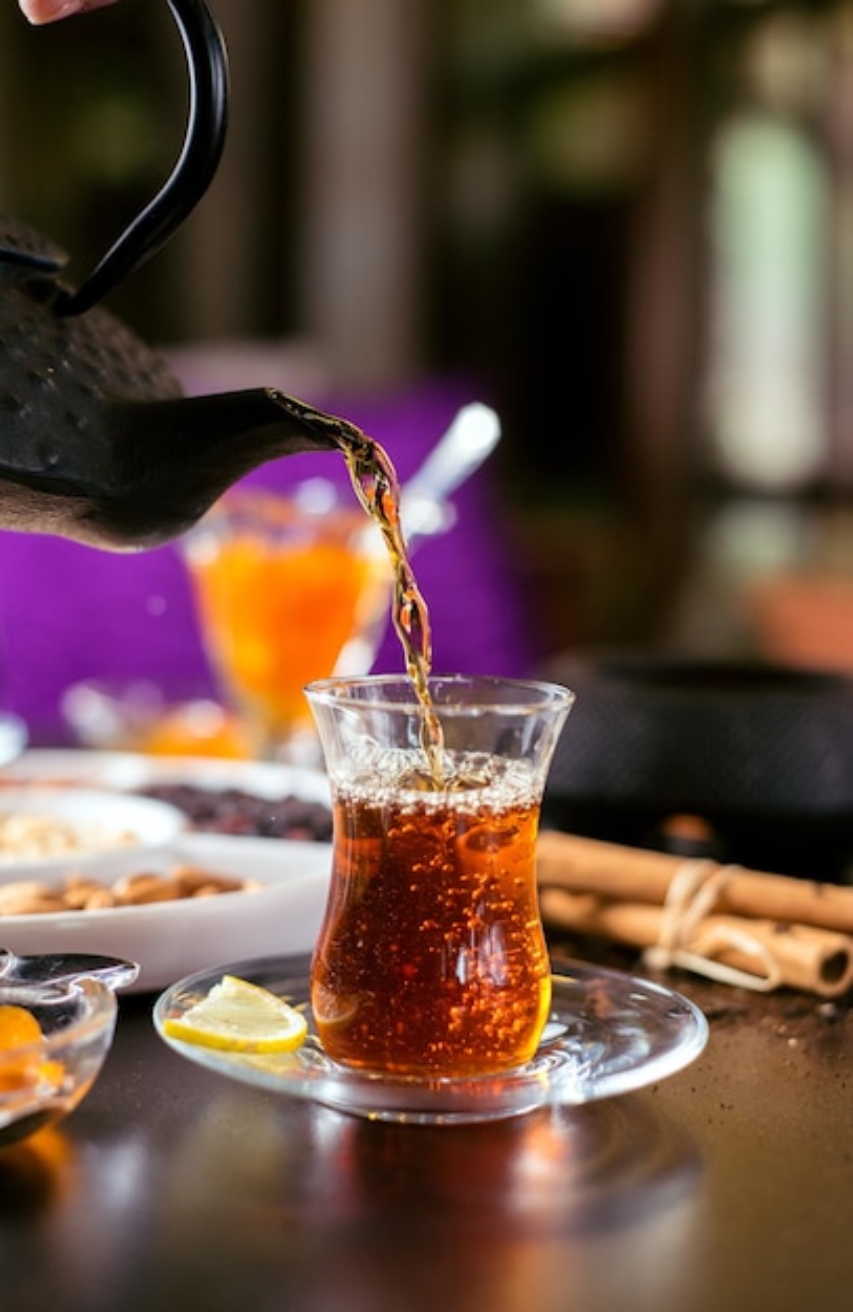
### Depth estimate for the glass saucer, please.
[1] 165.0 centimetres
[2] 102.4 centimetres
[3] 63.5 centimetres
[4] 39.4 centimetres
3

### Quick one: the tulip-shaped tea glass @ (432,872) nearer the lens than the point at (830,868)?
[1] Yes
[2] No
1

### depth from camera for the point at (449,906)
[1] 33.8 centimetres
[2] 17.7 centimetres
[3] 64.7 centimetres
3

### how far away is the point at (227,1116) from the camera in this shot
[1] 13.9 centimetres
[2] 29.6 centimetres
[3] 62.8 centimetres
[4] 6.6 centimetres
3

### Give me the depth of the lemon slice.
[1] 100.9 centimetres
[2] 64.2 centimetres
2

